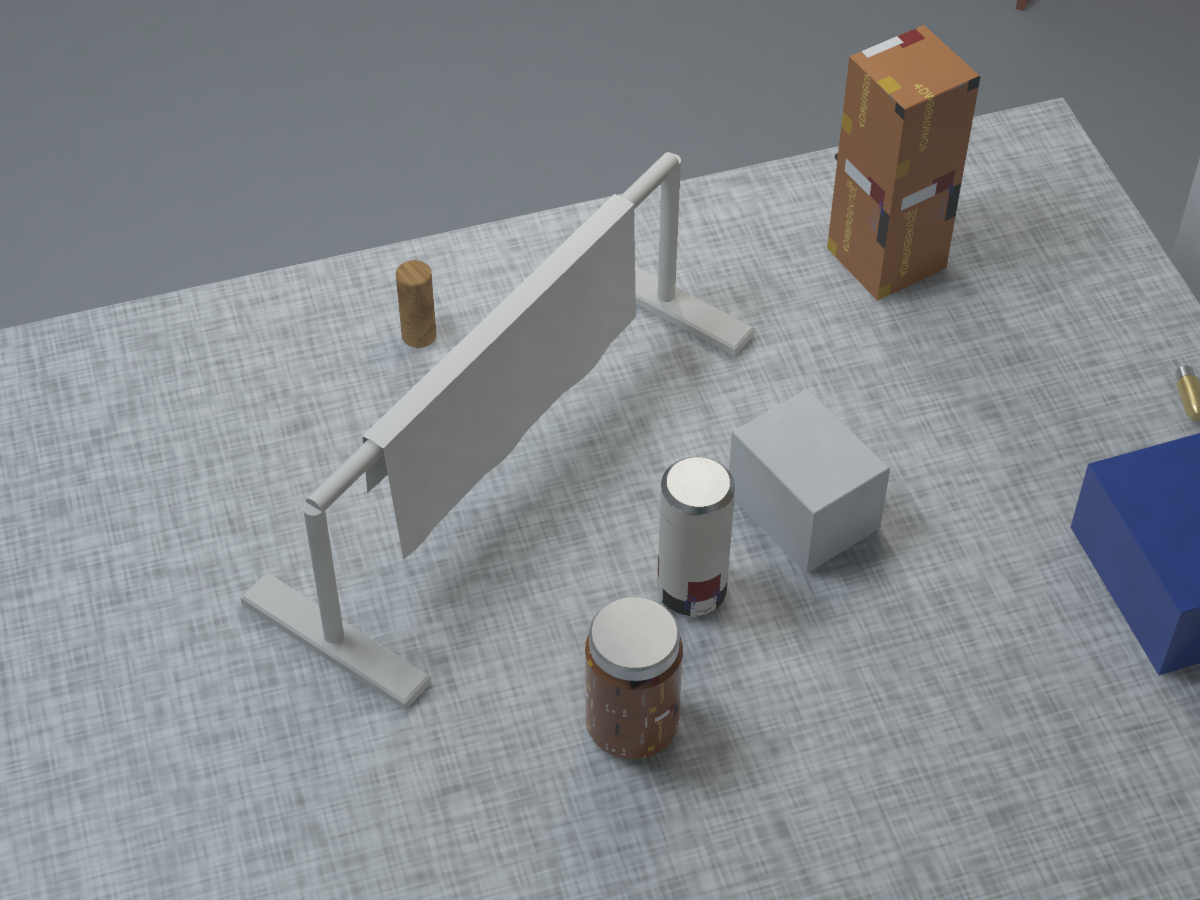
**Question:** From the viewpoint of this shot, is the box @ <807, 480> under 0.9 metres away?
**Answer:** No.

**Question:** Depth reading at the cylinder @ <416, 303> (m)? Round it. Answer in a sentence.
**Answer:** That's 1.8 metres.

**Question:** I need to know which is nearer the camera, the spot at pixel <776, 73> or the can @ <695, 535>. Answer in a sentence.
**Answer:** That would be the can @ <695, 535>.

